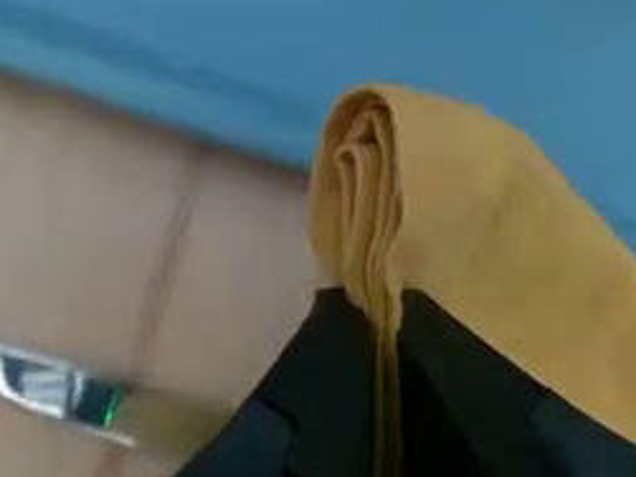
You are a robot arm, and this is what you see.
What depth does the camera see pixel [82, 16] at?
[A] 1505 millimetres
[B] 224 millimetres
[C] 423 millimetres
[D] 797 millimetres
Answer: B
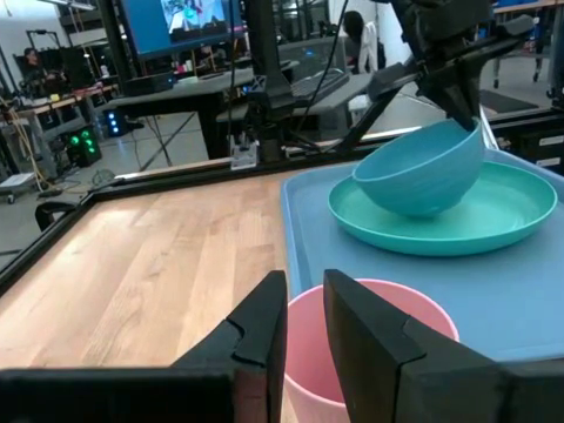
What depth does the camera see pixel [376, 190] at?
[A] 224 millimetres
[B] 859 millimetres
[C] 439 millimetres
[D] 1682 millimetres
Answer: C
